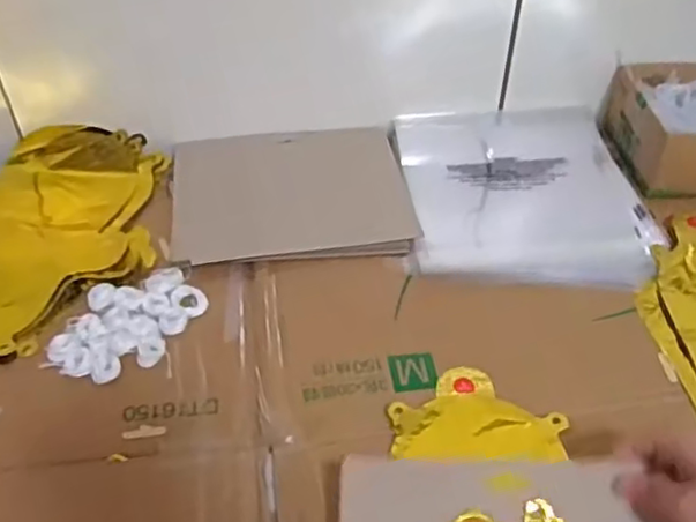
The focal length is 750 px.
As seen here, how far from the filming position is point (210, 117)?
2.366 feet

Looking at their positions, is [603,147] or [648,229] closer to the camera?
[648,229]

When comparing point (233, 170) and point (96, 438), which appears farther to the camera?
point (233, 170)

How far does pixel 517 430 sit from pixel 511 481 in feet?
0.240

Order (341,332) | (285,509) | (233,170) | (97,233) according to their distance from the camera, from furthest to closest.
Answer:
1. (233,170)
2. (97,233)
3. (341,332)
4. (285,509)

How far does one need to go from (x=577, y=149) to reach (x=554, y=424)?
335mm

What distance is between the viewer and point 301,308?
585 millimetres

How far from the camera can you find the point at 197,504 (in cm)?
47.7

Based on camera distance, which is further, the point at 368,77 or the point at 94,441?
the point at 368,77

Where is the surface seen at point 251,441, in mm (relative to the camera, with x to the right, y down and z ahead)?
(-64, 121, 504)

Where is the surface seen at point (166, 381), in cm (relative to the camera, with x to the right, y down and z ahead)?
(-12.7, 8.5, 53.6)

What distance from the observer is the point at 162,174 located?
0.702 metres

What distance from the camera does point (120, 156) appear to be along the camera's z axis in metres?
0.697

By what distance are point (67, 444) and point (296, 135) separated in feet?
1.210

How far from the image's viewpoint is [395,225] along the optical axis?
2.121ft

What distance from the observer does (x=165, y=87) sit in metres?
0.702

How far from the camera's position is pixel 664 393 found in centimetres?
53.4

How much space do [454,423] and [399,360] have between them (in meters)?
0.066

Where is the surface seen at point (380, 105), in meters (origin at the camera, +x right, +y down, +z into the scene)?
(0.032, -0.154, 0.743)

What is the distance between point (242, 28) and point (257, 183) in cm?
14.0

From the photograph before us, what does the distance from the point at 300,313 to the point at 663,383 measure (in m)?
0.277

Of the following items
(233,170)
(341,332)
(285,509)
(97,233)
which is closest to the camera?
(285,509)

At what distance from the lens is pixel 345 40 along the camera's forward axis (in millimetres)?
708
